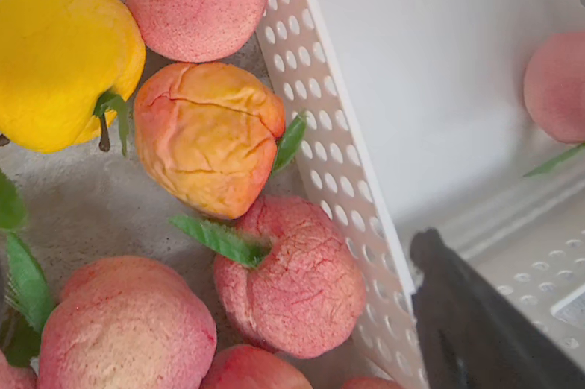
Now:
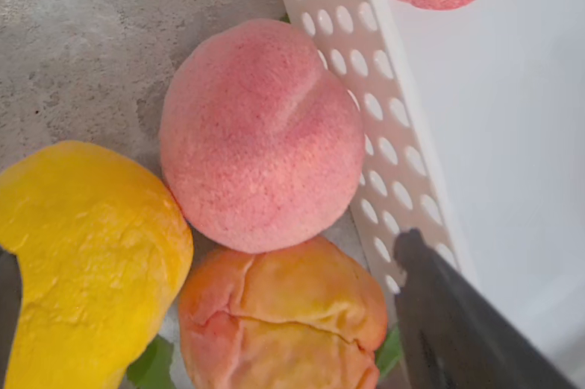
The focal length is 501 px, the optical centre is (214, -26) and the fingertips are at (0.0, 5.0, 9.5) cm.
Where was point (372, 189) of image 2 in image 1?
[278, 39]
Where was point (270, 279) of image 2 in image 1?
[199, 77]
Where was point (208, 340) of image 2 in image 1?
[153, 115]
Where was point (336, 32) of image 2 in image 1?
out of view
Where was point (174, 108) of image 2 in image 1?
out of view
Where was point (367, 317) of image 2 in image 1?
[267, 101]
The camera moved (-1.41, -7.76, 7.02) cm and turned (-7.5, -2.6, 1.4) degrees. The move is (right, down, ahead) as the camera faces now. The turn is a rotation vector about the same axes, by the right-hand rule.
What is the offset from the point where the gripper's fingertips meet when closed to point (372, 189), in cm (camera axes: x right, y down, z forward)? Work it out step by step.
In image 1: (278, 39)
Lens distortion: small
Corrected for the turn = (278, 39) rotated by (7.5, 2.6, -1.4) degrees = (301, -29)
Parallax in y = -29 - 189 = -218 px
Pixels from centre = -29 - (-26) = -3 px
Depth = (focal length * move down - pixels from centre * move ahead) / parallax = (501 * (-7.76) - (-3) * 7.02) / (-218) = (-3887.76 - (-21.06)) / (-218) = -3866.7 / (-218) = 17.7 cm
Right of the camera ~ 5.6 cm
Down from the camera ~ 7.2 cm
From the fingertips = (right, down, depth) - fingertips = (5.6, 7.2, 17.7) - (0.0, 5.0, 9.5) = (5.6, 2.2, 8.2) cm
Between the fingers? no
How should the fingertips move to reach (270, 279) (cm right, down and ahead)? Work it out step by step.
In image 1: (199, 77)
Lens distortion: small
Corrected for the turn = (199, 77) rotated by (7.5, 2.6, -1.4) degrees = (224, 10)
Parallax in y = 10 - 279 = -269 px
Pixels from centre = 10 - (-26) = 36 px
Depth = (focal length * move down - pixels from centre * move ahead) / parallax = (501 * (-7.76) - 36 * 7.02) / (-269) = (-3887.76 - 252.72) / (-269) = -4140.48 / (-269) = 15.4 cm
Right of the camera ~ 1.7 cm
Down from the camera ~ 8.8 cm
From the fingertips = (right, down, depth) - fingertips = (1.7, 8.8, 15.4) - (0.0, 5.0, 9.5) = (1.7, 3.8, 5.9) cm
Between the fingers? no
